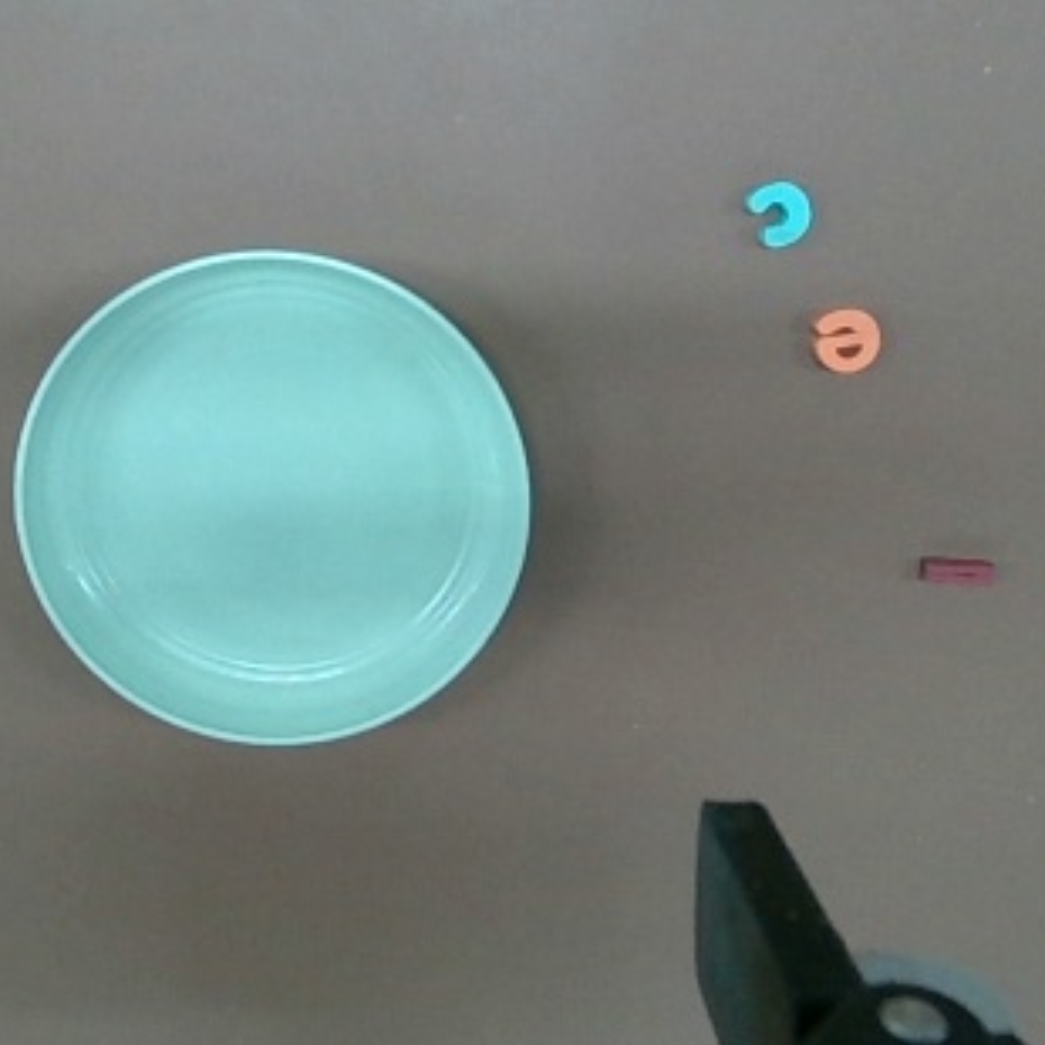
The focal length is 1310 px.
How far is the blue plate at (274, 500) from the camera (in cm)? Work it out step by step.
True span: about 19.6 cm
Opposite edges: (18, 498), (527, 498)
Span in pixels = 527 - 18 = 509 px
Distance = focal length * true span / span in pixels = 1310 * 19.6 / 509 = 50.4 cm
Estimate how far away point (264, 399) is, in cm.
51.5
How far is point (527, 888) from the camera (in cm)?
55.8
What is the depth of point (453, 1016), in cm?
57.1
